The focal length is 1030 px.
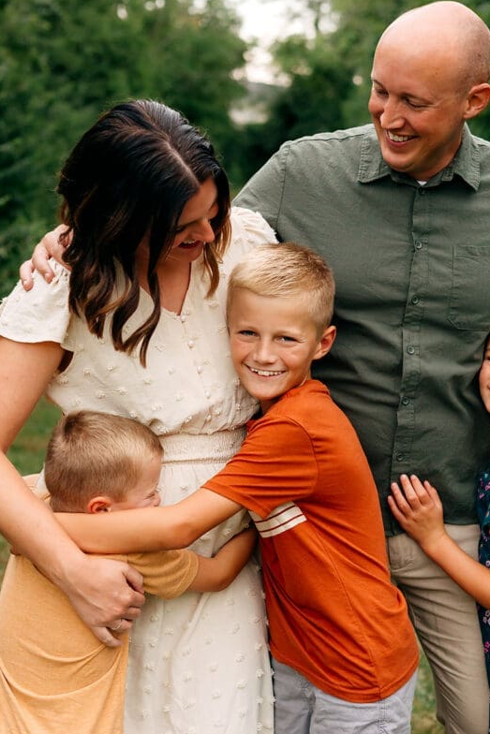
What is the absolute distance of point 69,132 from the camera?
15549 millimetres

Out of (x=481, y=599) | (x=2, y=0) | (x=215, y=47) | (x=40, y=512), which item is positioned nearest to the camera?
(x=40, y=512)

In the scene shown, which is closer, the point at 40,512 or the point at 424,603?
the point at 40,512

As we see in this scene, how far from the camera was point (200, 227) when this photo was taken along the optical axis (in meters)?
2.35

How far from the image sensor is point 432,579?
2.84 metres

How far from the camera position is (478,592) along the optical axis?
2.71 m

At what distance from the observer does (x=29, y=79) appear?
13.2 meters

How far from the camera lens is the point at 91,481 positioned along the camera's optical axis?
228 cm

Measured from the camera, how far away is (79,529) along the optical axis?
87.6 inches

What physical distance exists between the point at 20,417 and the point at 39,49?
623 inches

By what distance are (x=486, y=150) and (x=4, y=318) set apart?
4.55 ft

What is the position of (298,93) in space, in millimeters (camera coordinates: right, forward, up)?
(1380, 26640, 7084)

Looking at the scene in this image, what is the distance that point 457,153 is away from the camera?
9.01 feet

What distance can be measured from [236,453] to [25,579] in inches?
21.8

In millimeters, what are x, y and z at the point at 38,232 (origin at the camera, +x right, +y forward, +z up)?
(-2272, 11320, 1482)

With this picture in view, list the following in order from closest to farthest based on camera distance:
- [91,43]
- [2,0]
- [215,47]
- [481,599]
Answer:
[481,599]
[2,0]
[91,43]
[215,47]

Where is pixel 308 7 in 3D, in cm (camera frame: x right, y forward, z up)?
(117, 1891, 660)

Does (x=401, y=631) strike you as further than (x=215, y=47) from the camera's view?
No

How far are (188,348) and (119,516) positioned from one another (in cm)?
49

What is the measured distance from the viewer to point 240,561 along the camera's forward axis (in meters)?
2.49

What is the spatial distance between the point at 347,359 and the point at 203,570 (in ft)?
2.39

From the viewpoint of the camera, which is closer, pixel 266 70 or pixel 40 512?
pixel 40 512

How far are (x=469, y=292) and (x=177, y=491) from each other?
3.11 feet
